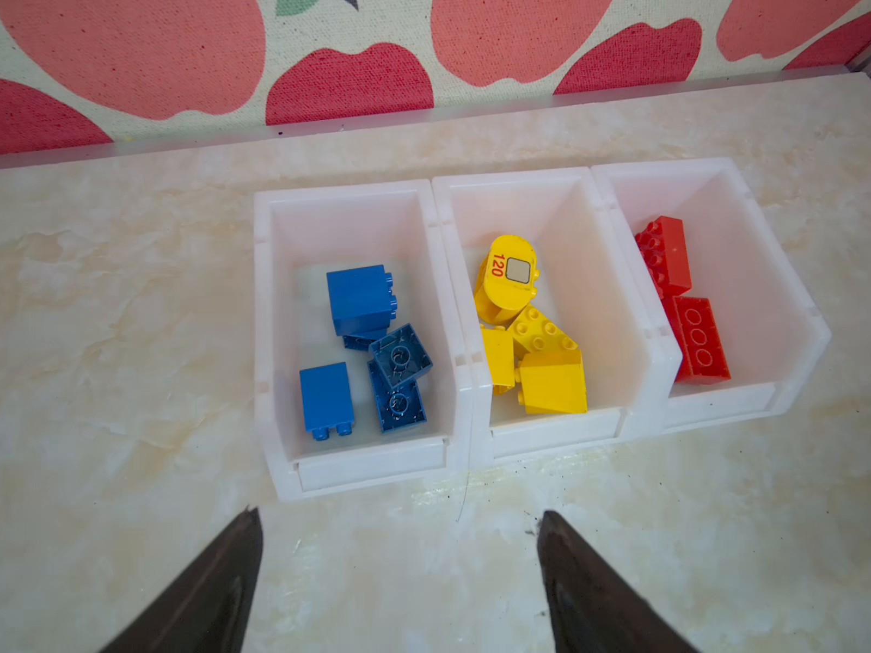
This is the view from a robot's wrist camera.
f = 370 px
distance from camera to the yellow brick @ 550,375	24.4 cm
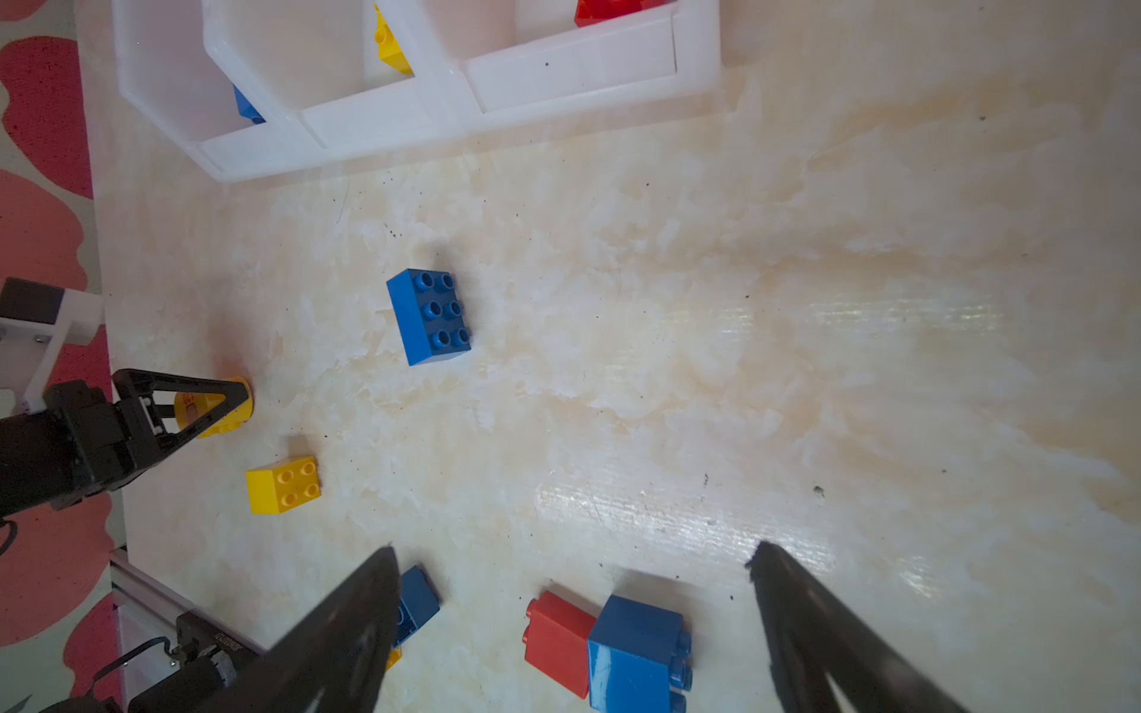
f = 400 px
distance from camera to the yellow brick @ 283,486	30.0 cm
